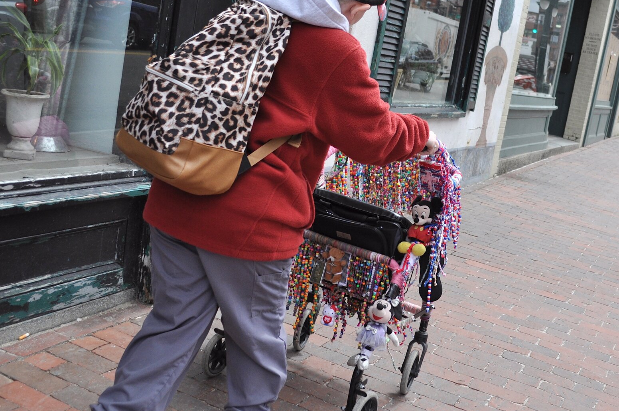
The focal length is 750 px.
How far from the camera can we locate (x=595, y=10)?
15.4m

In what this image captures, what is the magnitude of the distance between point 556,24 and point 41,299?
11.6 meters

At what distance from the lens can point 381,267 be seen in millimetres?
3177

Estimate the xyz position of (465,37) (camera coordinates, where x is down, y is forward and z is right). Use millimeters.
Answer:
(-1959, 8476, 1816)

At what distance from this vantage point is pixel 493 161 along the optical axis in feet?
32.7

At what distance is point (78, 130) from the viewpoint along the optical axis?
13.3 ft

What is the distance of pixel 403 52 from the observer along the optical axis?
7.35 metres

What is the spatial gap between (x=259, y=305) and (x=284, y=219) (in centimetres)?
33

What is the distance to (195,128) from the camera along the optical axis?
2294 millimetres

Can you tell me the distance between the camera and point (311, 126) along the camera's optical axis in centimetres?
249

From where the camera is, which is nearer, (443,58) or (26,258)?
(26,258)

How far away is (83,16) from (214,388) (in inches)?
79.3

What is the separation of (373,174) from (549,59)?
10.8 meters

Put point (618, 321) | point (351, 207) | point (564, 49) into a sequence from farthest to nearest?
1. point (564, 49)
2. point (618, 321)
3. point (351, 207)

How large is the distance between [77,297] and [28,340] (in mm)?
308

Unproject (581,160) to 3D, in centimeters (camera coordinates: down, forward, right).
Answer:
(-90, 1453, 546)

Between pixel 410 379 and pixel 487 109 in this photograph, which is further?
pixel 487 109

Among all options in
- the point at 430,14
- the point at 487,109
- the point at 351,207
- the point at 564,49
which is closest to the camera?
the point at 351,207

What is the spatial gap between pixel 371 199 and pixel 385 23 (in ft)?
10.4

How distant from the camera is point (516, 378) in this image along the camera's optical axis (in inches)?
157

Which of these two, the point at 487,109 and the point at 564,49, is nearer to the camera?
the point at 487,109

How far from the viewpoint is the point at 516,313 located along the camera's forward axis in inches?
198

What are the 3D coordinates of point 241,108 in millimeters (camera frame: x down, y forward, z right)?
(-301, 2329, -209)
